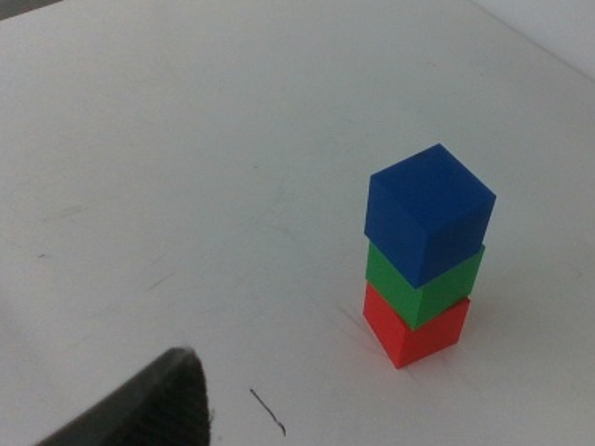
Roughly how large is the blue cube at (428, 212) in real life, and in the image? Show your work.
Actual size: about 6.9 cm
Edge pixels: (388, 168), (468, 257)
Size in pixels = sqrt((468 - 388)^2 + (257 - 168)^2) = 120 px
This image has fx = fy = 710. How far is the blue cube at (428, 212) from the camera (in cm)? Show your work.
Distance = focal length * actual size / size in pixels = 710 * 6.9 / 120 = 40.8 cm
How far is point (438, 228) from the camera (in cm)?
37.3
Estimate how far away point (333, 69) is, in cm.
69.0
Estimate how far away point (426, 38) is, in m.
0.743
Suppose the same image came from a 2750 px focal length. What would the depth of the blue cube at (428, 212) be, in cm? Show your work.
Distance = focal length * actual size / size in pixels = 2750 * 6.9 / 120 = 158.1 cm
